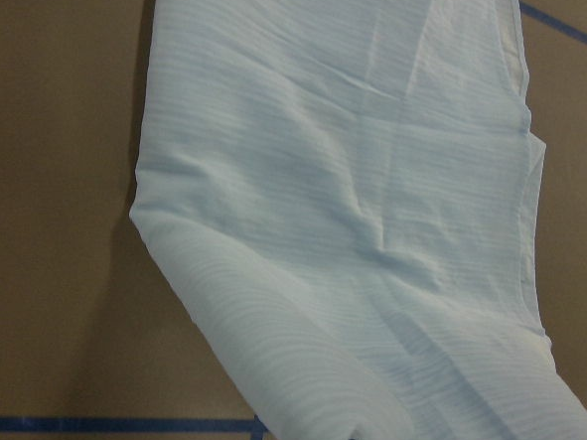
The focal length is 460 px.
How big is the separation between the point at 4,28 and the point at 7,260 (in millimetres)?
143

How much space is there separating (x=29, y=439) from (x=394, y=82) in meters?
0.37

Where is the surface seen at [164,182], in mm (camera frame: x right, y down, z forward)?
(-87, -26, 314)

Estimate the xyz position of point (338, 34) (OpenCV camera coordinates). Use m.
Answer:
(0.035, -0.147, 0.365)

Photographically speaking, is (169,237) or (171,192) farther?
(171,192)

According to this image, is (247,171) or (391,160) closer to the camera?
(247,171)

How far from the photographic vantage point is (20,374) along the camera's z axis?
298mm

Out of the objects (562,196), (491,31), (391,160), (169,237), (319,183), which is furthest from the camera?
(562,196)

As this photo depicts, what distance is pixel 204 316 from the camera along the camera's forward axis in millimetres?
243

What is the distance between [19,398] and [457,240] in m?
0.36

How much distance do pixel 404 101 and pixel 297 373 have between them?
0.27m

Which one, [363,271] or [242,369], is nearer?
[242,369]

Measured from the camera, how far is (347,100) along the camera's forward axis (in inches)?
14.66

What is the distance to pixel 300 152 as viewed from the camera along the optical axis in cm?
35.9

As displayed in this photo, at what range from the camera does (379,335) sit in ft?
1.23

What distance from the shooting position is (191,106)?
0.32 m

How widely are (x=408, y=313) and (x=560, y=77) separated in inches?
11.49

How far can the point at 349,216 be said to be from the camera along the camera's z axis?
37.8cm

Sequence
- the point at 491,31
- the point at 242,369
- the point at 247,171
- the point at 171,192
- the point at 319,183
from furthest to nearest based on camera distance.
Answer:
the point at 491,31 → the point at 319,183 → the point at 247,171 → the point at 171,192 → the point at 242,369

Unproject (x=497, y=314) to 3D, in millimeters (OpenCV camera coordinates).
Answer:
(194, 90, 438)

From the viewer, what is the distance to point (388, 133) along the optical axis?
0.39 metres

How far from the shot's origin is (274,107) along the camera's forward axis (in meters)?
0.35

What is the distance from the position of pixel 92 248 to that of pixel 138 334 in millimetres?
67
